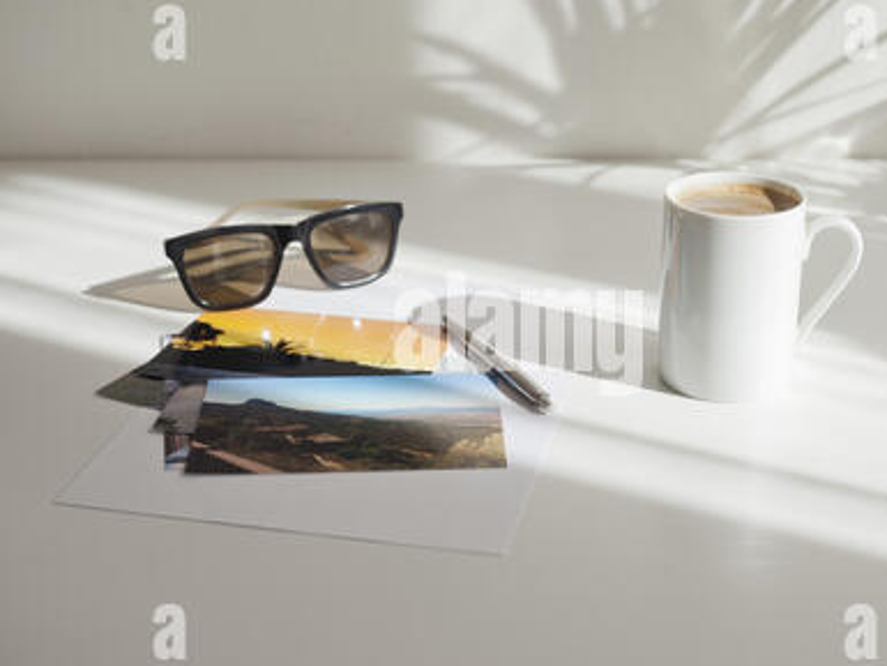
Between the black sunglasses at [263, 245] and the landscape photograph with hills at [346, 425], the one that would be longer end to end is the landscape photograph with hills.
Edge to edge, the white coffee mug at [738, 291] spans 11 cm.
From the image, the width of the sunglasses lens at [231, 268] is estimated at 5 cm.
The length of the sunset photograph at [296, 346] is about 17 cm.
